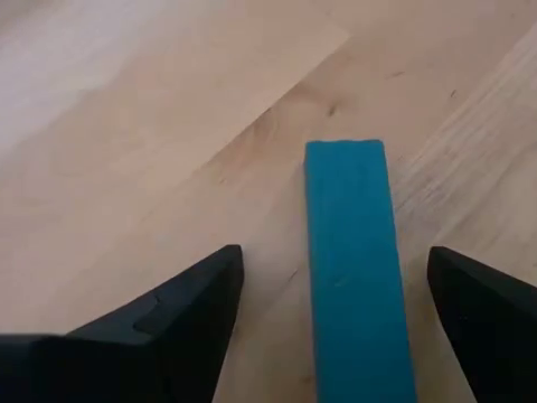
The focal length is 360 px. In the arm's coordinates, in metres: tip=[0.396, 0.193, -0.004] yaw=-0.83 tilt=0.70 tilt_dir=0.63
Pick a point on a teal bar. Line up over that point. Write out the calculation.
Teal bar: pixel (355, 268)
Going straight down, the gripper lands at: (335, 268)
Error right in the image ≈ 0.002 m
Error up in the image ≈ -0.003 m
Image right, in the arm's axes = (cos(yaw), sin(yaw)) = (cos(-0.83), sin(-0.83)) = (0.675, -0.738)
Image up, in the arm's axes = (-sin(yaw), cos(yaw)) = (0.738, 0.675)
Move = error right × image right + error up × image up = 0.002 × (0.675, -0.738) + (-0.003) × (0.738, 0.675) = (-0.001, -0.004) m
Target = tip + move = (0.396, 0.193) + (-0.001, -0.004) = (0.395, 0.189) m
Length of the move = √((-0.001)² + (-0.004)²) = 0.004 m
Already lined up (within 0.02 m)? 0.004 < 0.02, so yes
